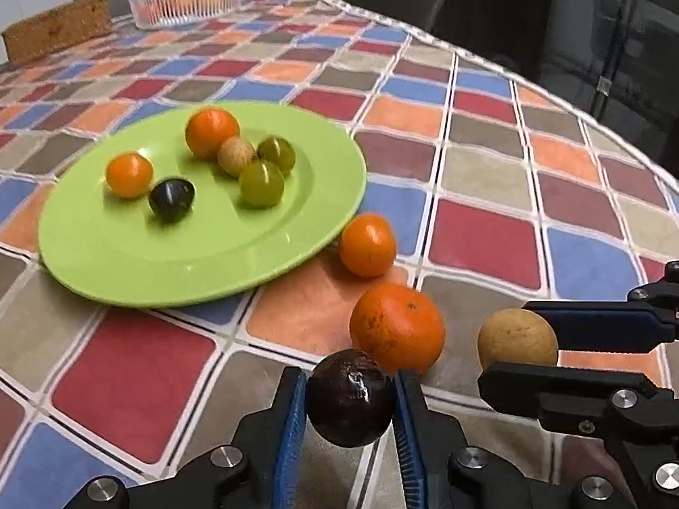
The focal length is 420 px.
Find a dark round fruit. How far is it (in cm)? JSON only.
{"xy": [352, 398], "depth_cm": 11.0}
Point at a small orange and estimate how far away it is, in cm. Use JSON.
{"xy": [367, 245], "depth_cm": 20.3}
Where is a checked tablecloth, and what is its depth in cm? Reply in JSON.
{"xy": [137, 383], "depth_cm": 16.8}
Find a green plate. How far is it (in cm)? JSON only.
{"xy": [130, 258], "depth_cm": 21.1}
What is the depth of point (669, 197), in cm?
30.8
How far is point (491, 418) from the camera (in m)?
0.165
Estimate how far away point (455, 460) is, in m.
0.078
